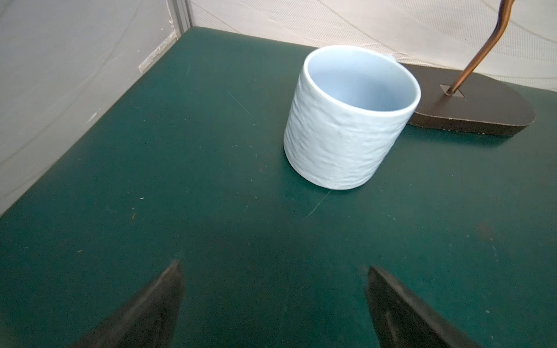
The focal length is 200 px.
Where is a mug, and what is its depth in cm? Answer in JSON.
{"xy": [356, 94], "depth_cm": 19.8}
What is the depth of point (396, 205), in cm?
18.8
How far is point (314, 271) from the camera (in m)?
0.149
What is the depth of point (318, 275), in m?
0.148
